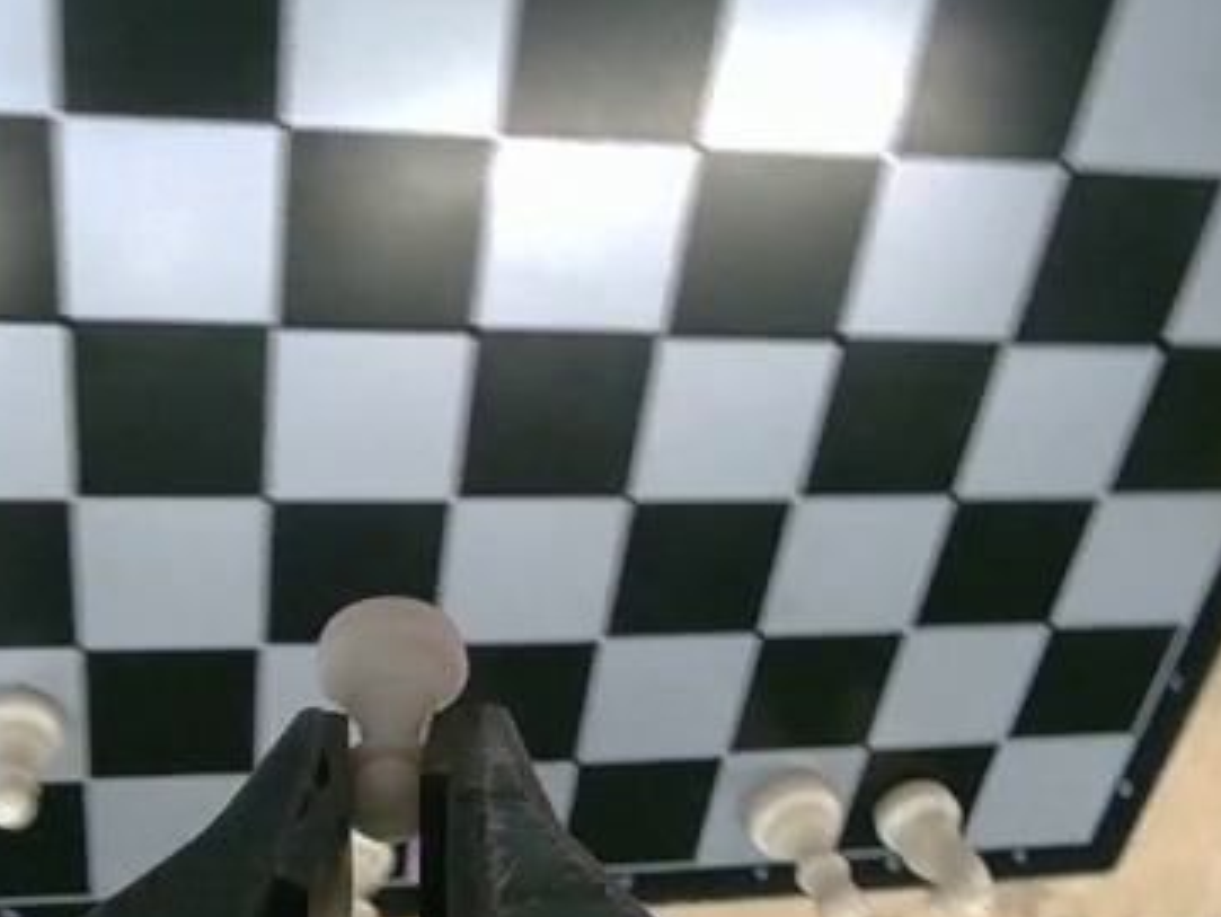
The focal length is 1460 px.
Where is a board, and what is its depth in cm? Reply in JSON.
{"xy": [695, 265], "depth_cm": 23.3}
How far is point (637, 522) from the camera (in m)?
0.260
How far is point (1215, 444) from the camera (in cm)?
27.5
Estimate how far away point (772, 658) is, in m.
0.284
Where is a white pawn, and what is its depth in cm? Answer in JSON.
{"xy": [914, 813], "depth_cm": 30.9}
